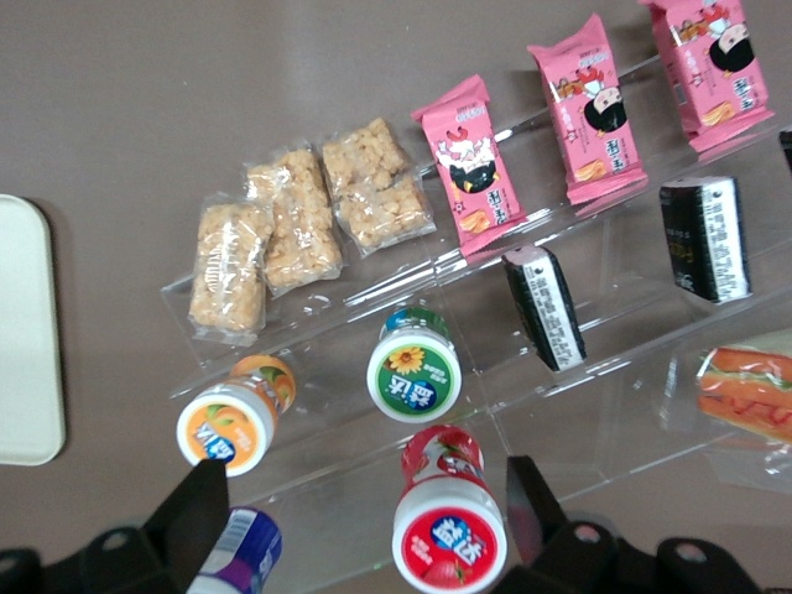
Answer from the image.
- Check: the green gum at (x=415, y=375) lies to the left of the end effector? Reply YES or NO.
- NO
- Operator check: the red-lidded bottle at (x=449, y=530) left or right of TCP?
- Easy: right.
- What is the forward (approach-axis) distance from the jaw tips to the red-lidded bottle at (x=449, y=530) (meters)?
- 0.061 m in the pointing direction.
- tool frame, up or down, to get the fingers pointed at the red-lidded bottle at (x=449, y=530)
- It's down in the gripper's frame.
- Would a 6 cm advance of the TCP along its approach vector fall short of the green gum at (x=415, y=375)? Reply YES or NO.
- YES
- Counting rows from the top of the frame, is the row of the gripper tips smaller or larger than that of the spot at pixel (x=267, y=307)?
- The row number is larger for the gripper tips.
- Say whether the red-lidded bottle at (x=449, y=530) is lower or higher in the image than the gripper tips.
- The red-lidded bottle at (x=449, y=530) is lower in the image.
